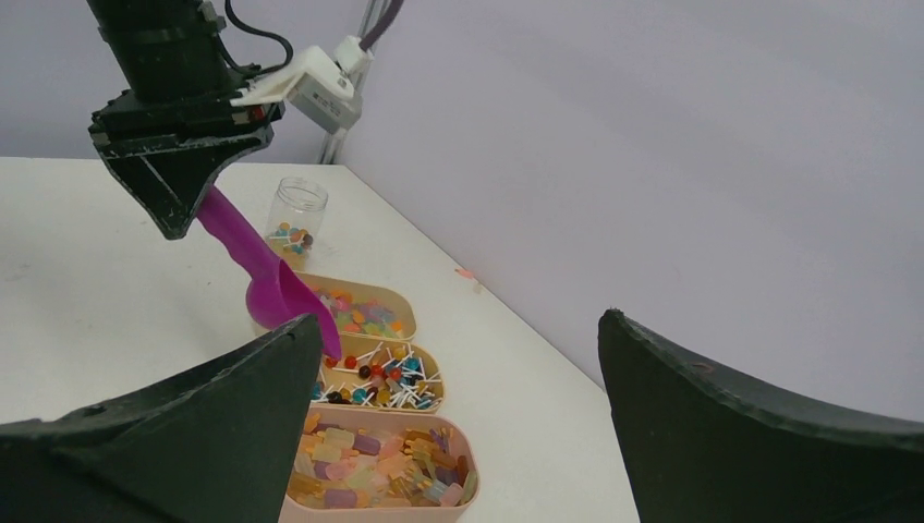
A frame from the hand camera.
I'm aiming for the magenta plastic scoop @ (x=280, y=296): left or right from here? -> left
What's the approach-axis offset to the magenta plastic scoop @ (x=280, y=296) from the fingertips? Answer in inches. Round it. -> ~6 in
